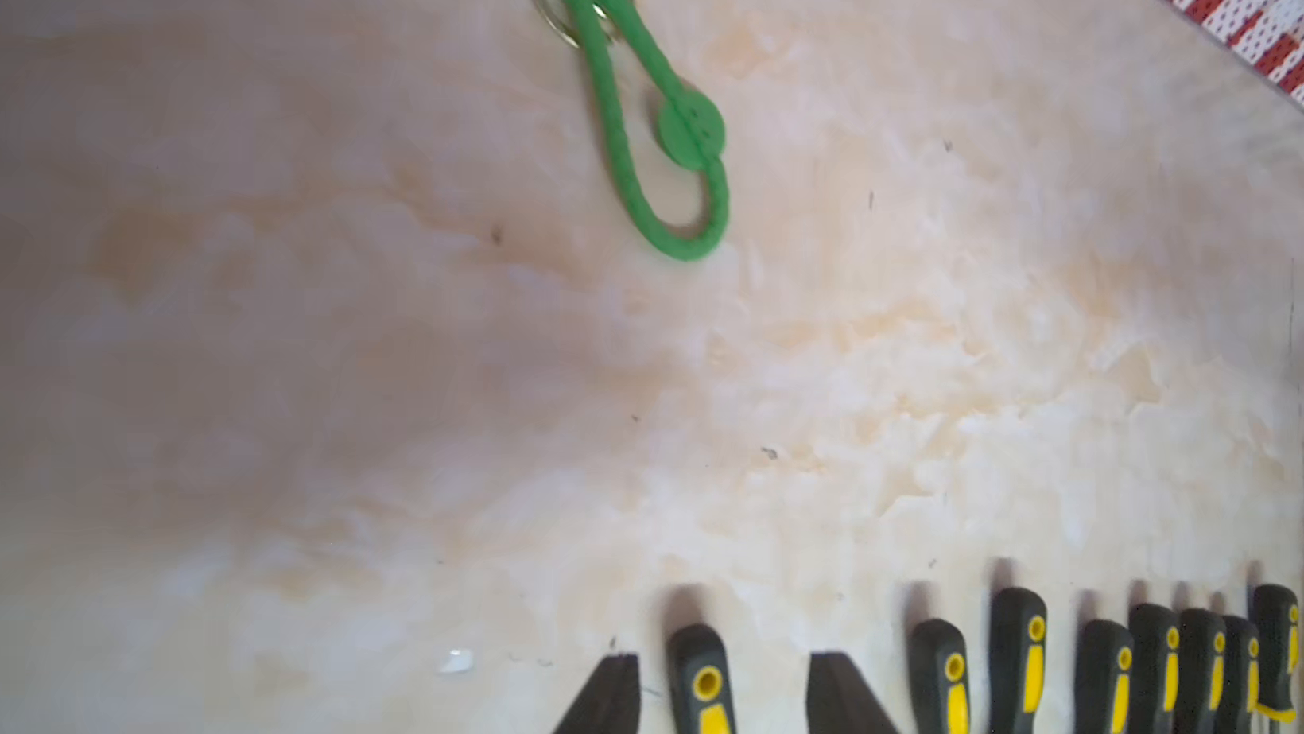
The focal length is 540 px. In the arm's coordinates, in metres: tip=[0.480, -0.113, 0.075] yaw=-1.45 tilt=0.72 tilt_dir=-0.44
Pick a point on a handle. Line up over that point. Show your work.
Handle: pixel (699, 661)
Where the gripper would land: (627, 594)
Error right in the picture: about 0.016 m
Error up in the picture: about -0.015 m
Picture right, in the arm's axes = (cos(yaw), sin(yaw)) = (cos(-1.45), sin(-1.45)) = (0.121, -0.993)
Picture up, in the arm's axes = (-sin(yaw), cos(yaw)) = (0.993, 0.121)
Move = error right * picture right + error up * picture up = 0.016 * (0.121, -0.993) + (-0.015) * (0.993, 0.121) = (-0.013, -0.018) m
Target = tip + move = (0.480, -0.113) + (-0.013, -0.018) = (0.467, -0.131) m
Length of the move = sqrt((-0.013)^2 + (-0.018)^2) = 0.022 m
Lined up to begin with (within 0.02 m)? 0.022 >= 0.02, so no
